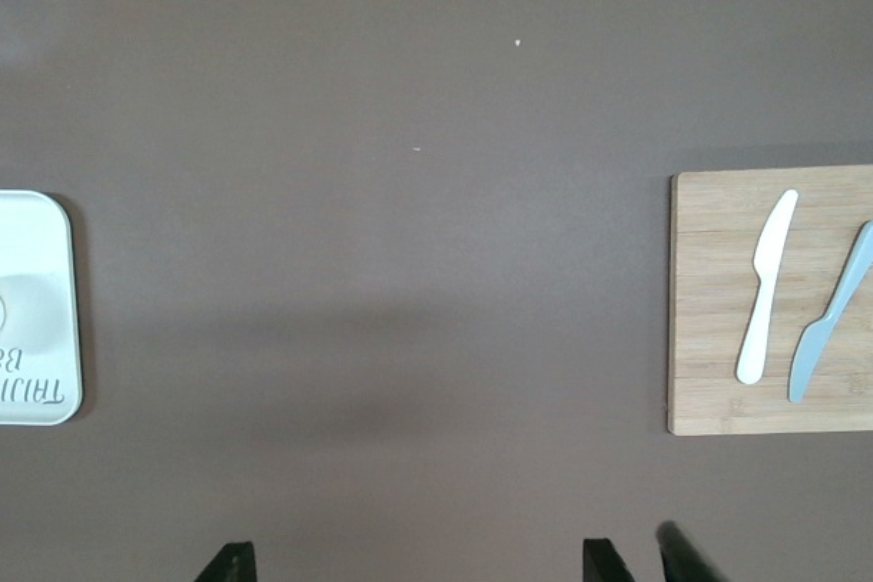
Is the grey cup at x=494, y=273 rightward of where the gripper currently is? I don't see the grey cup anywhere in the frame.
